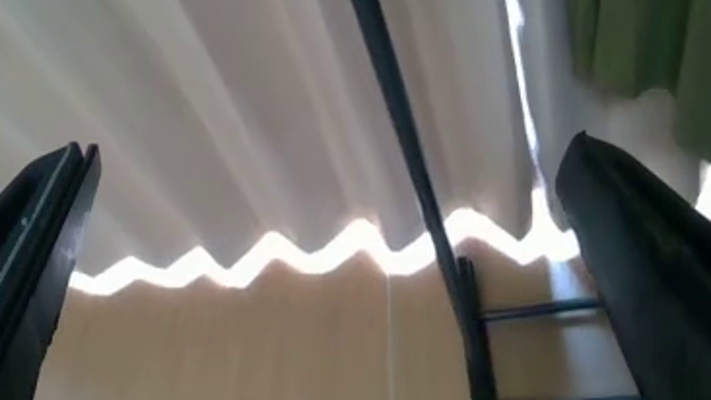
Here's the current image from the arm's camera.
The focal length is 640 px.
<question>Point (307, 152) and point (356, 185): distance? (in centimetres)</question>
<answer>10.3 centimetres</answer>
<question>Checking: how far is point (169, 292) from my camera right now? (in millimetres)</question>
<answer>1349 millimetres</answer>
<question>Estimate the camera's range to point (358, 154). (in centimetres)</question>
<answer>99.9 centimetres</answer>
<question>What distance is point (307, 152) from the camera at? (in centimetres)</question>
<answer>101.5 centimetres</answer>
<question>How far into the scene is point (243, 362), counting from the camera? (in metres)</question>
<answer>1.203 metres</answer>
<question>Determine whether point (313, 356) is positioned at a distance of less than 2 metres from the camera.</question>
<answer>yes</answer>
